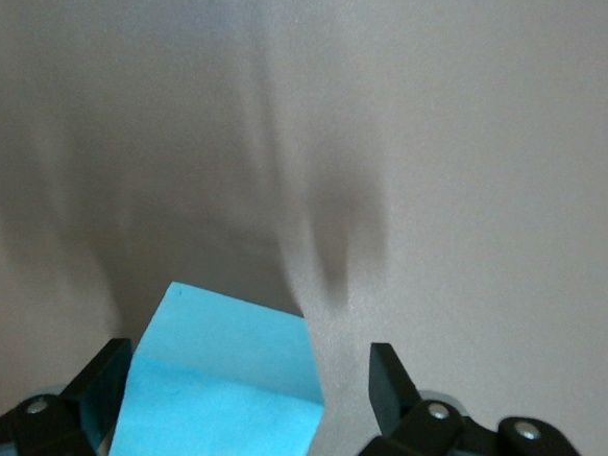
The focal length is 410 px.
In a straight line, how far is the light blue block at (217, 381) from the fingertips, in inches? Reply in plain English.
It's 1.9 inches.
